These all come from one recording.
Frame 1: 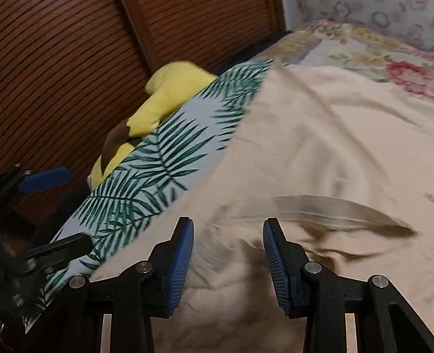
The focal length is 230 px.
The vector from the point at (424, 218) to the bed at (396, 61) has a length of 951 mm.
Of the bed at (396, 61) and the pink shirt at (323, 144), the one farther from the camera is the bed.
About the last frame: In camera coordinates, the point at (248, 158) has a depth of 221 mm.
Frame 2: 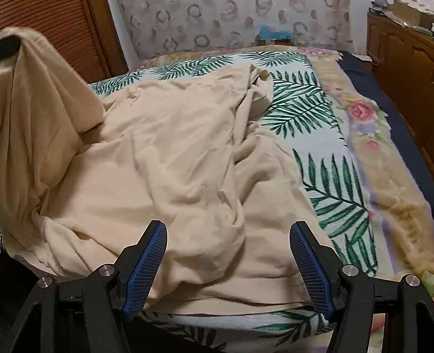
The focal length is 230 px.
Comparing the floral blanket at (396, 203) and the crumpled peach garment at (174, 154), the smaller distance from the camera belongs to the crumpled peach garment.
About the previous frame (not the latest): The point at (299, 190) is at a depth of 179 mm.
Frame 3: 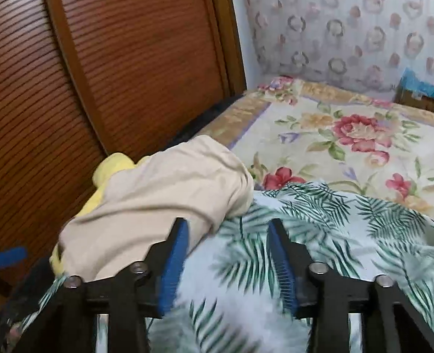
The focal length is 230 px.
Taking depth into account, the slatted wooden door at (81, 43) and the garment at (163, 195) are 625 mm apart.
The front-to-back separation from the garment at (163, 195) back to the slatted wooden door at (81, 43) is 288 mm.
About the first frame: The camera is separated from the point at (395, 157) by 176 mm.
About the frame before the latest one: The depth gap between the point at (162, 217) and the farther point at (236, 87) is 101 mm.
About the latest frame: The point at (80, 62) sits 569 mm from the camera.
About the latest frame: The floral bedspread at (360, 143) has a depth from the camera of 691 mm.
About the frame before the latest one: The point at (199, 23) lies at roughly 1876 mm from the camera.
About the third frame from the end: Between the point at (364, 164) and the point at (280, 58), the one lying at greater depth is the point at (280, 58).
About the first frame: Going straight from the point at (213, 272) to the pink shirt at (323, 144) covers 146 mm.
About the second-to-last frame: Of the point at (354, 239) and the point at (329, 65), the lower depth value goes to the point at (354, 239).
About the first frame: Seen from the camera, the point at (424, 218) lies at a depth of 134 mm.
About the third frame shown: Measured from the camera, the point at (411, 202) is 471 mm away.
